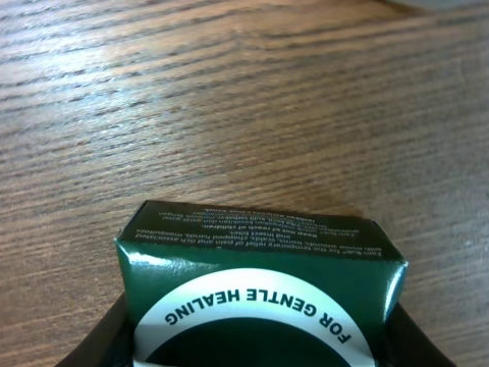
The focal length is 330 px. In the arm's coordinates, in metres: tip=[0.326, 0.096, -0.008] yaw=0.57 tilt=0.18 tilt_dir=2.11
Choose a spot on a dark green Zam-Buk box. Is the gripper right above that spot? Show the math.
Dark green Zam-Buk box: pixel (263, 286)
Going straight down, the gripper lands at: (253, 301)
Gap right in the picture ~ 0.002 m
Gap up in the picture ~ 0.020 m
Picture right, in the arm's axes = (cos(yaw), sin(yaw)) = (cos(0.57), sin(0.57)) = (0.842, 0.540)
Picture up, in the arm's axes = (-sin(yaw), cos(yaw)) = (-0.540, 0.842)
Move = gap right * picture right + gap up * picture up = 0.002 * (0.842, 0.540) + 0.020 * (-0.540, 0.842) = (-0.009, 0.018) m
Goal = tip + move = (0.326, 0.096) + (-0.009, 0.018) = (0.317, 0.114) m
Length of the move = sqrt((-0.009)**2 + 0.018**2) = 0.02012 m
Lined up (within 0.02 m)? 0.02012 >= 0.02, so no
